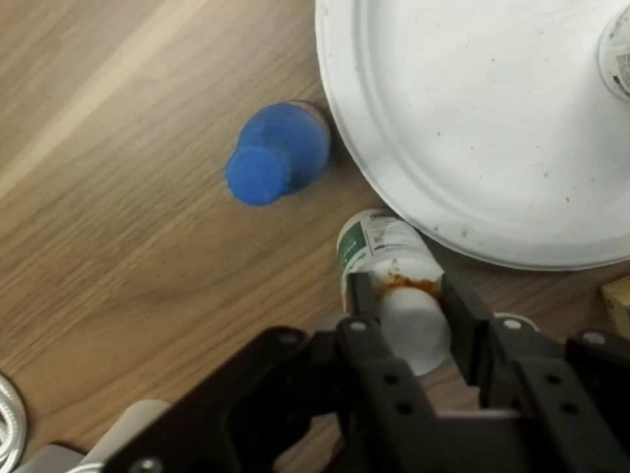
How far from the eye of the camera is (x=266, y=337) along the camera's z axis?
12.0 centimetres

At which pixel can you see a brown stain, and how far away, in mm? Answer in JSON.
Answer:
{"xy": [411, 282], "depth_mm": 166}

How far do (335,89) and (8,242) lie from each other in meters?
0.192

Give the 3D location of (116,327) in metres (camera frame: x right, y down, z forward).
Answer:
(-0.111, 0.051, 0.270)

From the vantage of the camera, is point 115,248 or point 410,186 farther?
point 115,248

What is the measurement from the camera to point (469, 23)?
8.28 inches

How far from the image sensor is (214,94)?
0.751ft

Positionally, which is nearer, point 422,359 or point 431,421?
point 431,421

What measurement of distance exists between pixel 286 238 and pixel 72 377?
15.4 centimetres

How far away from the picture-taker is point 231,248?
0.824 ft

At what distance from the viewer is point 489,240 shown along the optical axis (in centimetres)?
22.0

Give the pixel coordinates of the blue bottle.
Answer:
(289,148)

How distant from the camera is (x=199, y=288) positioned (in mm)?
259

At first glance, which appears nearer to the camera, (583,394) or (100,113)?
(583,394)

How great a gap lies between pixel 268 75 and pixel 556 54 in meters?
0.129

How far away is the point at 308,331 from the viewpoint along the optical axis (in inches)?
10.33

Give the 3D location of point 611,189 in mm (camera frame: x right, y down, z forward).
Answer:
(140, -22, 226)

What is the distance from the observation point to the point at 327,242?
0.247m

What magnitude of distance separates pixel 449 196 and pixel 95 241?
0.597 feet
